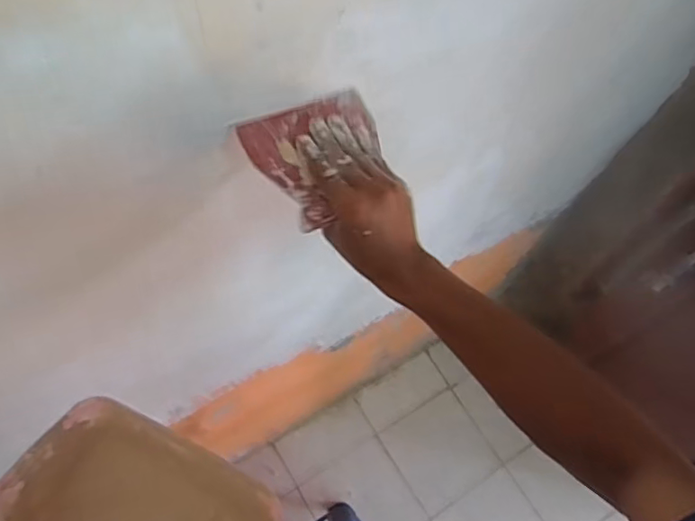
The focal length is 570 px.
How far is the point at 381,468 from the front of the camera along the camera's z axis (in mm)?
1882

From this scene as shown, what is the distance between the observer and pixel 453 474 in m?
1.88

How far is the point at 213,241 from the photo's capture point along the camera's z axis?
2.042 ft

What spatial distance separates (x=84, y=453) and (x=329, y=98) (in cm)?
35.2

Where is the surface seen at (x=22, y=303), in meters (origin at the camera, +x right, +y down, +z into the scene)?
(-0.288, 0.039, 0.512)

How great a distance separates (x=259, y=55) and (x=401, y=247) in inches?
7.16

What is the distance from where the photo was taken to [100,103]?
14.92 inches

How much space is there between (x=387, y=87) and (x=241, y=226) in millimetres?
214

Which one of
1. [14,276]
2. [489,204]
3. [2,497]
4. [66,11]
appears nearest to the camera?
[66,11]

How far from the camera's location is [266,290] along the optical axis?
2.741 feet

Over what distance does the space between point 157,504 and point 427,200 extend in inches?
22.13

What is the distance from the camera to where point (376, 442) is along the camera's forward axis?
189.3 cm

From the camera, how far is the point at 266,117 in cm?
48.1

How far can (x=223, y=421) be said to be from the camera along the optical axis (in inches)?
67.95

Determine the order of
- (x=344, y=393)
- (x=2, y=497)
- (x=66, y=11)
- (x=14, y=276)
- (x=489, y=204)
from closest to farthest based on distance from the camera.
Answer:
(x=66, y=11), (x=2, y=497), (x=14, y=276), (x=489, y=204), (x=344, y=393)

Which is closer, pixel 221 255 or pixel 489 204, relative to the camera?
pixel 221 255

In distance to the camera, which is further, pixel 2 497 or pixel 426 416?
pixel 426 416

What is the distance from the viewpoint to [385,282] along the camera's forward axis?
18.41 inches

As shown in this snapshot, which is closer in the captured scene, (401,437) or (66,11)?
(66,11)

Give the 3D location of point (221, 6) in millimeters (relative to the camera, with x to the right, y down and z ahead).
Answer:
(-81, -164, 373)

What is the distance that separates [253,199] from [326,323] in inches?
23.44

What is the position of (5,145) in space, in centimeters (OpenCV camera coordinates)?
(-21.5, -7.2, 36.5)

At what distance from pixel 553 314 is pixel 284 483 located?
3.413 feet
